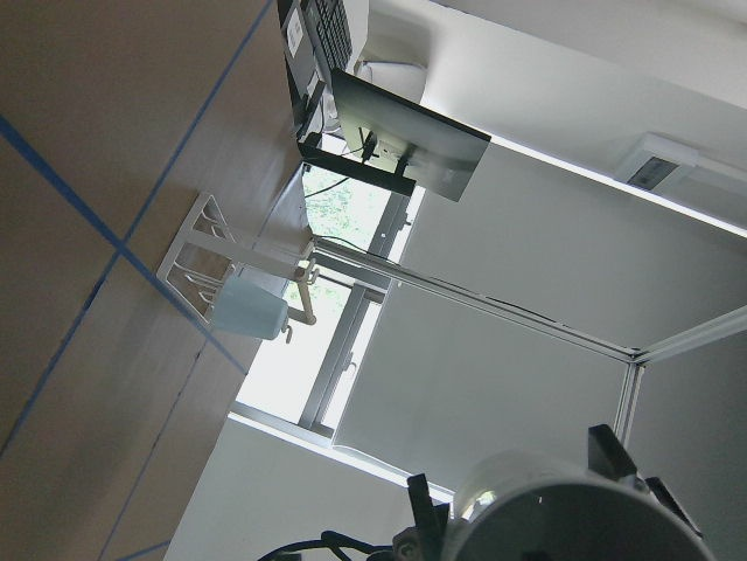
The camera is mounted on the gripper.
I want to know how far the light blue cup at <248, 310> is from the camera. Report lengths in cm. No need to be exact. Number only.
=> 69
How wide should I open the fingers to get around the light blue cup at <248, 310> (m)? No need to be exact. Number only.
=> 0.09
